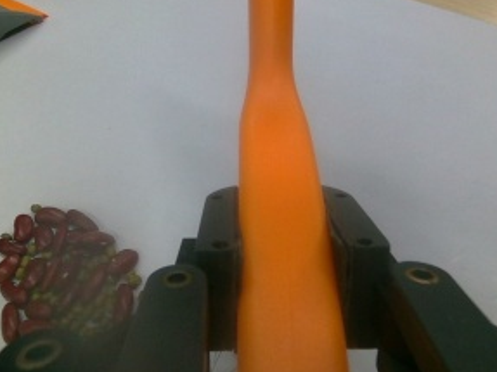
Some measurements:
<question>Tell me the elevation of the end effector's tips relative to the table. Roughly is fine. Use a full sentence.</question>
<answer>To bring its tips level with the table, the hand must descend 5 centimetres.</answer>
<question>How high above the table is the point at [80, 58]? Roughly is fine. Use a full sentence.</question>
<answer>Measured up from the table, the point at [80, 58] is at 0 centimetres.</answer>
